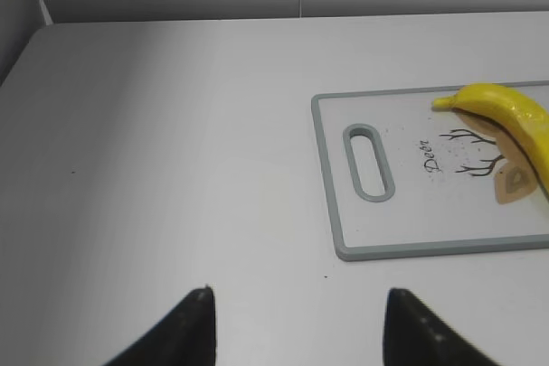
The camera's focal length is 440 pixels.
Q: Please say if the banana is on the left or right of the tool. Tell me briefly.
A: right
Q: After a 8 in push forward along its pointing axis, is the end effector still shy of the cutting board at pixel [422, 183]?
A: Yep.
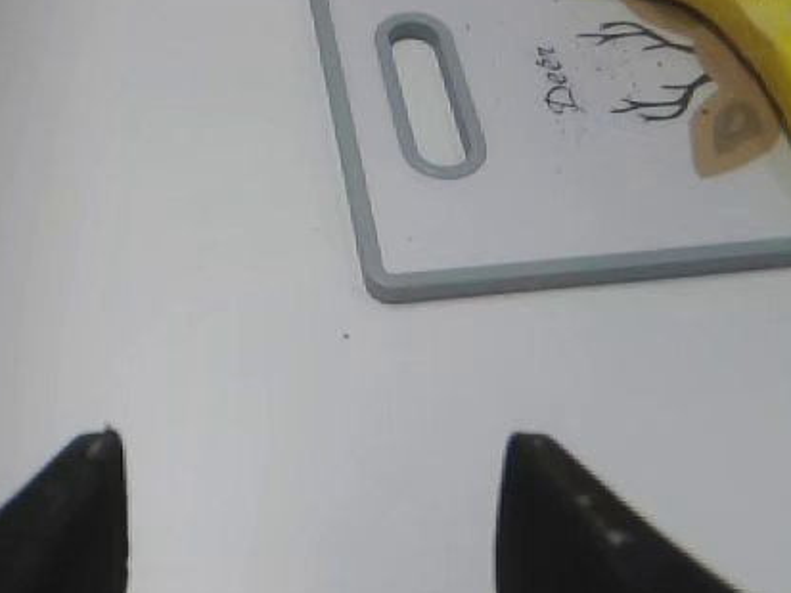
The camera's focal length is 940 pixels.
Q: Please say if the cutting board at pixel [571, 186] is on the left or right of the tool. Tell me briefly.
A: right
Q: After a 5 in push forward along its pointing axis, is the end effector still shy of the cutting board?
A: Yep.
